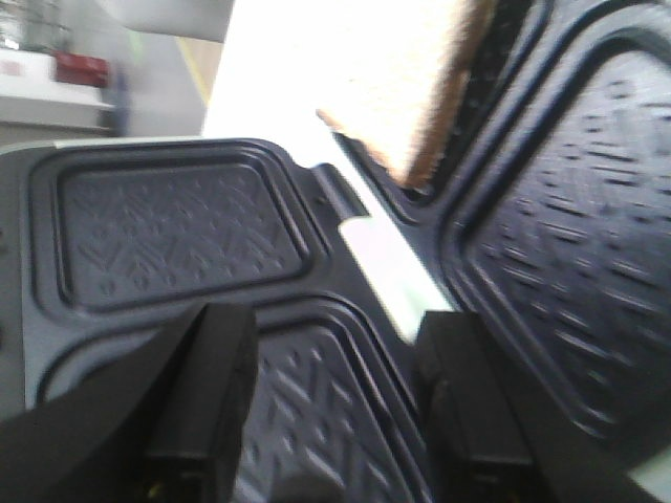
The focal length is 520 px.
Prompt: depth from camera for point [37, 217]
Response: 24.5 cm.

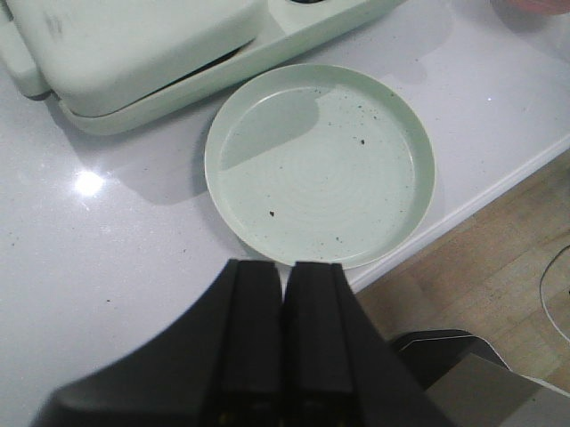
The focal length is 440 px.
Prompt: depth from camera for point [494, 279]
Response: 111.0 cm.

